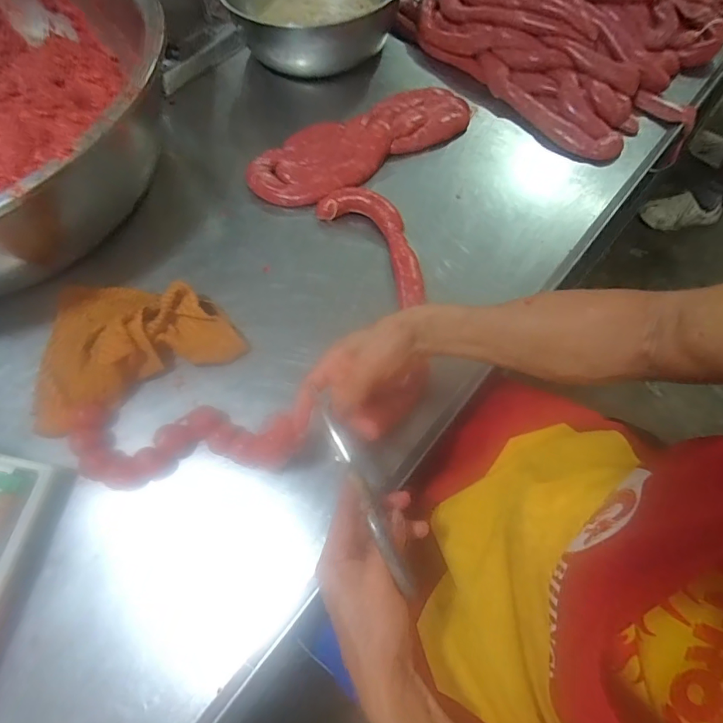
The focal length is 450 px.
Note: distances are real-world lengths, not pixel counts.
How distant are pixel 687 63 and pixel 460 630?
96.7 centimetres

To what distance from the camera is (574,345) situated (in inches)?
16.51

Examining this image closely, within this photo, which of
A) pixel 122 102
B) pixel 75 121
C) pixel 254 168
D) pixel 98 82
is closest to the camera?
pixel 122 102

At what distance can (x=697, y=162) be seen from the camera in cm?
175.8

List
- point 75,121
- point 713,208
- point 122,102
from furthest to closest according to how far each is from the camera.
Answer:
point 713,208, point 75,121, point 122,102

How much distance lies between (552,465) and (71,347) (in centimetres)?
58.9

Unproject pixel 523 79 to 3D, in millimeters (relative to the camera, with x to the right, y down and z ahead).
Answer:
(267, -463, 736)

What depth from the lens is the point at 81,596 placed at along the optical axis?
467mm

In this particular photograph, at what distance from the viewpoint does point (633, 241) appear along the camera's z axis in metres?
1.579

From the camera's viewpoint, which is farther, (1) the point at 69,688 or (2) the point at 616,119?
(2) the point at 616,119

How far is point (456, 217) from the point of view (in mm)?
661

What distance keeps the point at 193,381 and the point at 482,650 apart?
0.426 meters

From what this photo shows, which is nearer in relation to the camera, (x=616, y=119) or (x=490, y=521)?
(x=490, y=521)

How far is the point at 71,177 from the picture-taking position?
570 millimetres

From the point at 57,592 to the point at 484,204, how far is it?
723 millimetres

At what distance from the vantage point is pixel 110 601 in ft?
1.542

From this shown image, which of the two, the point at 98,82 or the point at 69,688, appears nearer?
the point at 69,688

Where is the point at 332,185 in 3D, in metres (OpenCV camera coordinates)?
(-0.044, -0.267, 0.679)

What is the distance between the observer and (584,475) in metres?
0.422

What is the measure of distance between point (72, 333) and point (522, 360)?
21.97 inches

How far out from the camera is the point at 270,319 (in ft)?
1.976

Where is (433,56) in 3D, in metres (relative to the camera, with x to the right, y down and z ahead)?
(0.132, -0.562, 0.825)

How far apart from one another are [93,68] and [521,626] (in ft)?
3.351
